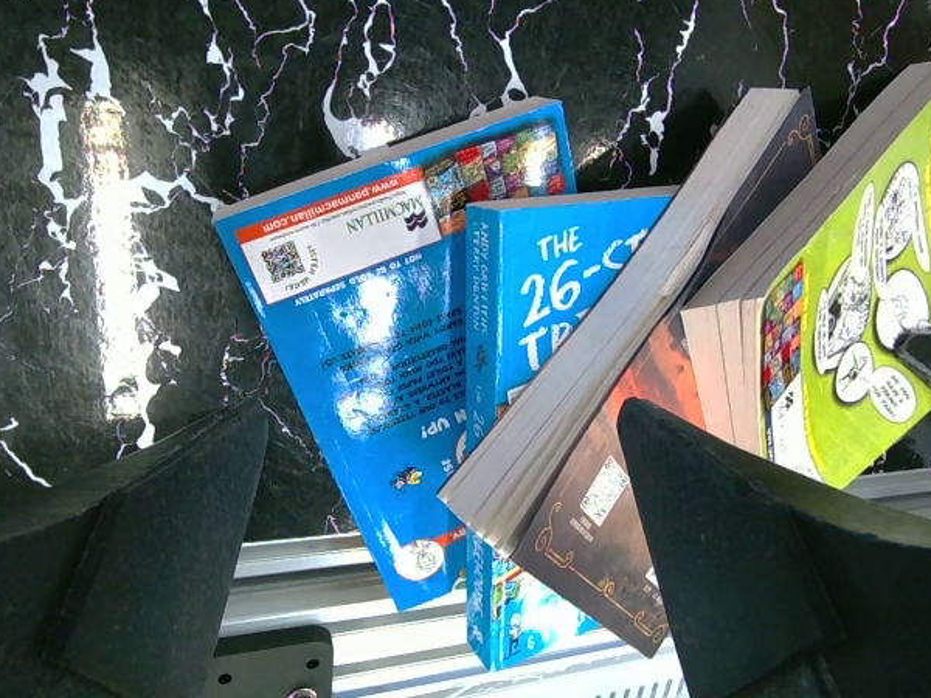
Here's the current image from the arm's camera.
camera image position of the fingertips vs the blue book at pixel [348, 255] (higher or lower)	lower
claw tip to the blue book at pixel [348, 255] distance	3 inches
